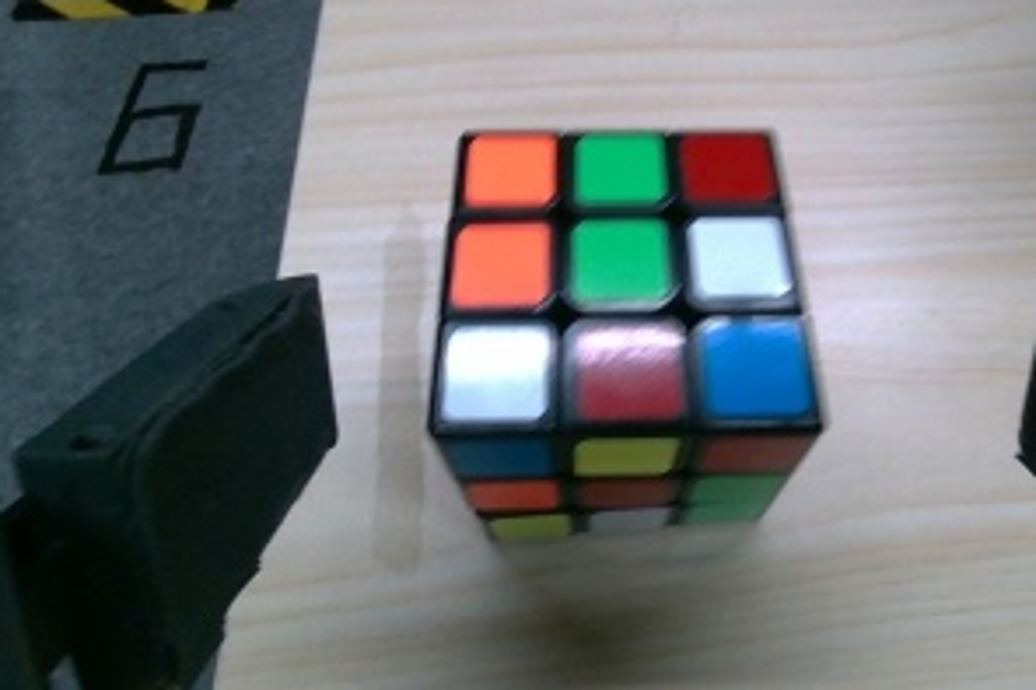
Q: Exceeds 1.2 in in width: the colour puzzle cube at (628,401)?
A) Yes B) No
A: A
